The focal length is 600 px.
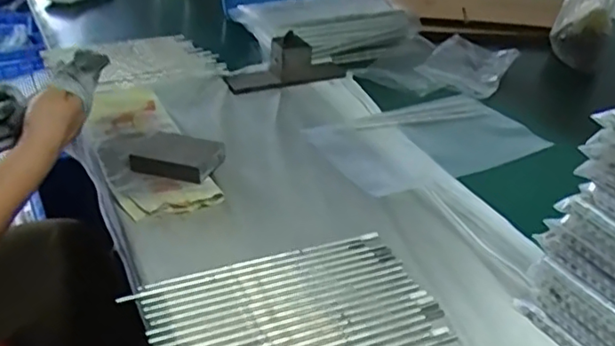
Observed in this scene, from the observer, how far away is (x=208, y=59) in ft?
3.62

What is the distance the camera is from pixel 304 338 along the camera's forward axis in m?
0.54

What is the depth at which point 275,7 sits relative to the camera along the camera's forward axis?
1149mm

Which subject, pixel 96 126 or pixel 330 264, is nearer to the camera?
pixel 330 264

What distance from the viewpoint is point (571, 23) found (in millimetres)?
1143

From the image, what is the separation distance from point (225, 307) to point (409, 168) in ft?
1.17

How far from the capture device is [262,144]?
0.82 meters

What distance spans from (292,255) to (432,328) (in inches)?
6.25

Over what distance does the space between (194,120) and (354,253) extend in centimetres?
34.7

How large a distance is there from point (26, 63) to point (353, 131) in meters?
1.45

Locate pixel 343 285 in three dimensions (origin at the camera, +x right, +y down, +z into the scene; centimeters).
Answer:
(3.6, 11.2, 59.7)

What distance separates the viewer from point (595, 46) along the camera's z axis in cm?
114.6

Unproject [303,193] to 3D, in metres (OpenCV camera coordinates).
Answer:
(-0.005, 0.026, 0.733)

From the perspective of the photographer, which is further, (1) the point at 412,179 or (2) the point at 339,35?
(2) the point at 339,35

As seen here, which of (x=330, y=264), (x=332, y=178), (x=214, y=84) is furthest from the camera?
(x=214, y=84)

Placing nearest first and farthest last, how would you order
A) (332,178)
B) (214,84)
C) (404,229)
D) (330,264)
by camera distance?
(330,264) → (404,229) → (332,178) → (214,84)

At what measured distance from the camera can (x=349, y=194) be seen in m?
0.74

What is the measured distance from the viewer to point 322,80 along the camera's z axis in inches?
41.71

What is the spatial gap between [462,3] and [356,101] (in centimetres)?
55.4

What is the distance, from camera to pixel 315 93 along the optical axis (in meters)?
1.01

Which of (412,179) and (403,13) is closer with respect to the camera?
(412,179)

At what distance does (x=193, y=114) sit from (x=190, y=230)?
25.5 centimetres

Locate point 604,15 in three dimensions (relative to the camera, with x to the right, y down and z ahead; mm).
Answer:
(547, -290, 1102)
